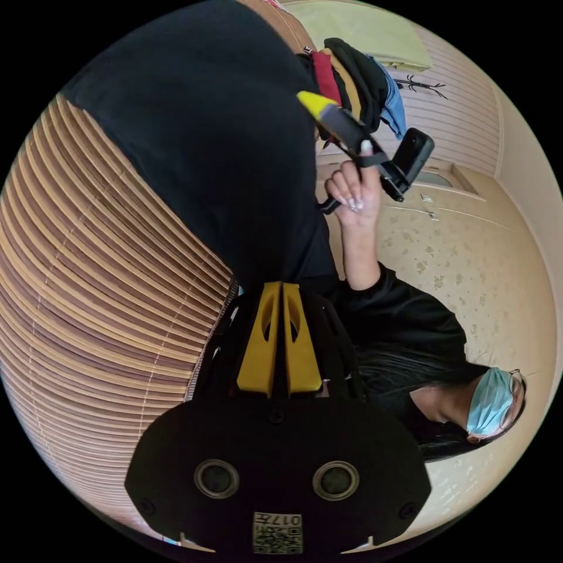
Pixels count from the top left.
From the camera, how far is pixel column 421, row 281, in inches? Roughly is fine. 32in
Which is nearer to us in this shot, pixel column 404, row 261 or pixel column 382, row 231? Pixel column 404, row 261
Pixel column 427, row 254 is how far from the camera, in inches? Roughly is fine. 34in
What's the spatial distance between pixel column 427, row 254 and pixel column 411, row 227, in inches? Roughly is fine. 10in
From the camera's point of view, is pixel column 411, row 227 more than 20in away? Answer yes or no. Yes
